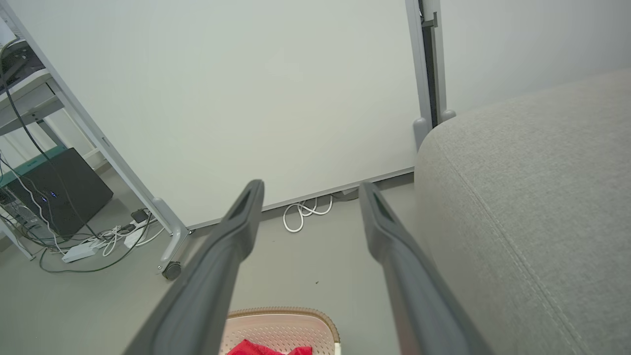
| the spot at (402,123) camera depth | 708 mm |
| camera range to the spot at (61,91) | 680 mm |
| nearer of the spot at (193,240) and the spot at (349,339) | The spot at (349,339) |
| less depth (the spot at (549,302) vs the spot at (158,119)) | The spot at (549,302) |
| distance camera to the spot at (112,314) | 796 mm |
